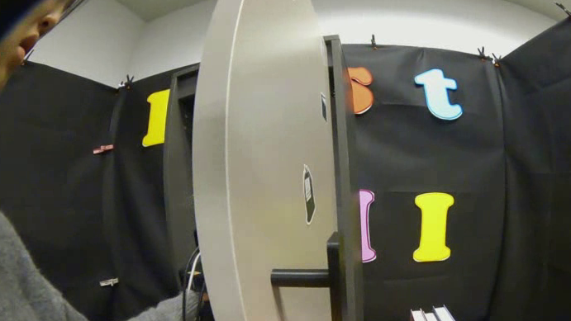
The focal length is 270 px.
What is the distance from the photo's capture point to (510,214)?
27.69 inches

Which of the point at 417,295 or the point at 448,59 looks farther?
the point at 448,59

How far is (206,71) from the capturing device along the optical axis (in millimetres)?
106

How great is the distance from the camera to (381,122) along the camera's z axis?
0.90 m

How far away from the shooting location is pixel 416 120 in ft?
2.85

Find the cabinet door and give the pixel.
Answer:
(261, 179)

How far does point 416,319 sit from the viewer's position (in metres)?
0.45

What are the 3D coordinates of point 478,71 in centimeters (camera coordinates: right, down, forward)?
(75.9, -47.7, 84.3)

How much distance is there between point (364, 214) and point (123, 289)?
1.18m

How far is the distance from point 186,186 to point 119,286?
3.026ft

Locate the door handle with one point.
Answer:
[335, 295]

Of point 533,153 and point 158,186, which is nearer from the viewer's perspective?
point 533,153

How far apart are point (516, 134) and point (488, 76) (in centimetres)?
31.5

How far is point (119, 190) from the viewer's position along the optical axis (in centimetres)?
107.4

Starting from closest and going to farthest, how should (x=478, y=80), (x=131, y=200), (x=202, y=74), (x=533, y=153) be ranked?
(x=202, y=74) → (x=533, y=153) → (x=478, y=80) → (x=131, y=200)

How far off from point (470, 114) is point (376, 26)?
23.19 inches

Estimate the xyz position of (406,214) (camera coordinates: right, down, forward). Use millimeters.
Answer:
(411, 200, 823)

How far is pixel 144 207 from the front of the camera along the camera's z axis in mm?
1037

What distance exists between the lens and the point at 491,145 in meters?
0.79
